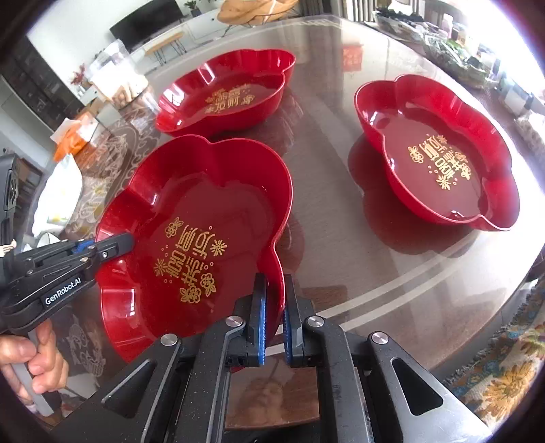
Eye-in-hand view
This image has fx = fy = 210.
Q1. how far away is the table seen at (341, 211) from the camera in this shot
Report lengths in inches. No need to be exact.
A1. 6

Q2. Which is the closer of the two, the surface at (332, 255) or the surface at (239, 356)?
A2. surface at (239, 356)

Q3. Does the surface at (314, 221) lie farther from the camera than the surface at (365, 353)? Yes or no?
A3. Yes.

